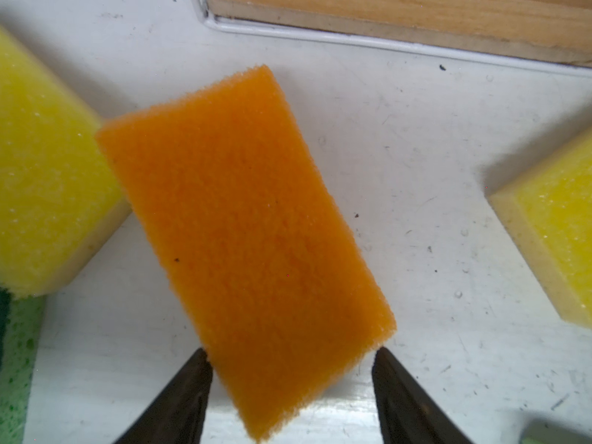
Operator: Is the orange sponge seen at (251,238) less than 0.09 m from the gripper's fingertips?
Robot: Yes
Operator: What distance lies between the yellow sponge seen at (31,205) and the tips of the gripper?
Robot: 117 mm in a straight line.
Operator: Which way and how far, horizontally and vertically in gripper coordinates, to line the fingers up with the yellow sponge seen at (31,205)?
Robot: The gripper should go 103 mm to the left and 46 mm up.
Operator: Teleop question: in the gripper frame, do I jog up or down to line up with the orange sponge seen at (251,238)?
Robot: Move up.
